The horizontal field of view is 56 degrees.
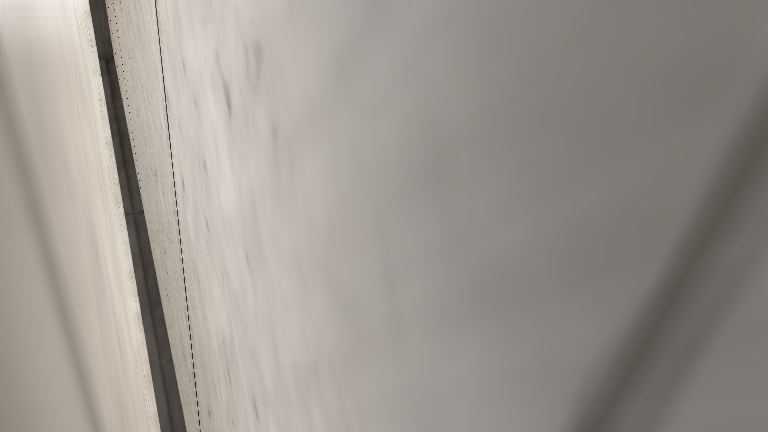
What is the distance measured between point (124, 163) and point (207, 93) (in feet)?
7.336

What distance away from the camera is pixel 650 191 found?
0.266 feet

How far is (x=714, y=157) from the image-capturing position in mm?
72

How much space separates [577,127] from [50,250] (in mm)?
65

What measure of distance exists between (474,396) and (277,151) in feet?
0.499

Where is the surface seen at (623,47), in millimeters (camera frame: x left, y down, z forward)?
(-27, -19, 82)

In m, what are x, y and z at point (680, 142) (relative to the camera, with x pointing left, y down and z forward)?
(-0.031, -0.008, 0.076)

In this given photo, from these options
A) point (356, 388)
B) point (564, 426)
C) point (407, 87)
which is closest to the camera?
point (564, 426)

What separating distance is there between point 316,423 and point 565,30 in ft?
0.713

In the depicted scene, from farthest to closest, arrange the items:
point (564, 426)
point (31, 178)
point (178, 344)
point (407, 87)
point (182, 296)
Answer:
point (178, 344) > point (182, 296) > point (407, 87) > point (564, 426) > point (31, 178)

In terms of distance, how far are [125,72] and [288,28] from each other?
1.761 m

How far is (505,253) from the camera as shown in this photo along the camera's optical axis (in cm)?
11.5

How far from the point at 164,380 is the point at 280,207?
1761mm

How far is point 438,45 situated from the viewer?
4.95 inches

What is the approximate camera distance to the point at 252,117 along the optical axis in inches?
11.82

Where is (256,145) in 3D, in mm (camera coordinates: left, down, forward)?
(53, -29, 302)

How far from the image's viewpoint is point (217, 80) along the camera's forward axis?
376mm

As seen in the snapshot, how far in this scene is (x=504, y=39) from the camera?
0.345 ft

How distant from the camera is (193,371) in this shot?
1054 mm

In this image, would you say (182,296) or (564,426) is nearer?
(564,426)

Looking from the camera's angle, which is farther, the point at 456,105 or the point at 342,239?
the point at 342,239

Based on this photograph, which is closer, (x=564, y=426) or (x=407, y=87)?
(x=564, y=426)

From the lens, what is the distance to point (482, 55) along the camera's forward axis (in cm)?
11.2
